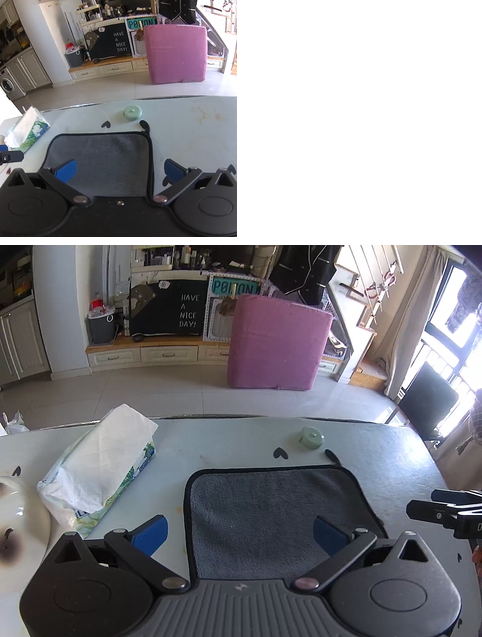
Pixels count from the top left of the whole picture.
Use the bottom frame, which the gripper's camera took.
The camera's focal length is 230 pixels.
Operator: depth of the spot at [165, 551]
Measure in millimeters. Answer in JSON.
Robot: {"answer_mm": 263}
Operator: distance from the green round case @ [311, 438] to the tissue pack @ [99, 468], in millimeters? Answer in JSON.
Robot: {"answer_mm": 360}
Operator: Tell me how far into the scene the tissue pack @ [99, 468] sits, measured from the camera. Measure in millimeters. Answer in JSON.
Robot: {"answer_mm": 246}
